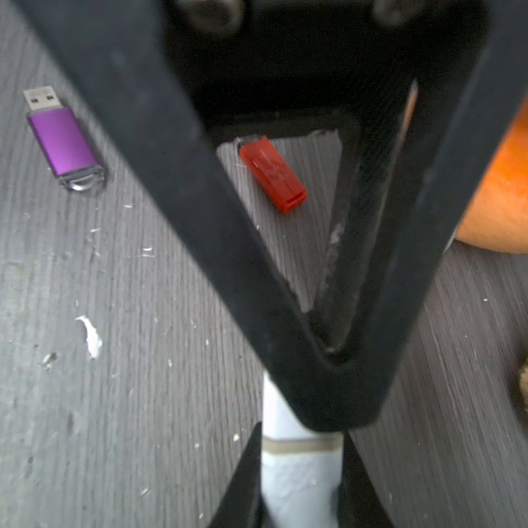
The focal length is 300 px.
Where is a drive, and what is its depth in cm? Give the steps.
Location: (298, 485)
Opposite edges: (261, 450), (343, 452)
Size in the image = sqrt((343 - 261)^2 + (452 - 450)^2) = 82 px
True size ≈ 1.9 cm
Depth = focal length * true size / size in the image = 300 * 1.9 / 82 = 7.0 cm
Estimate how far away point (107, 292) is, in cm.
11.8
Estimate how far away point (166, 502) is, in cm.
10.1
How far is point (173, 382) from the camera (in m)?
0.11
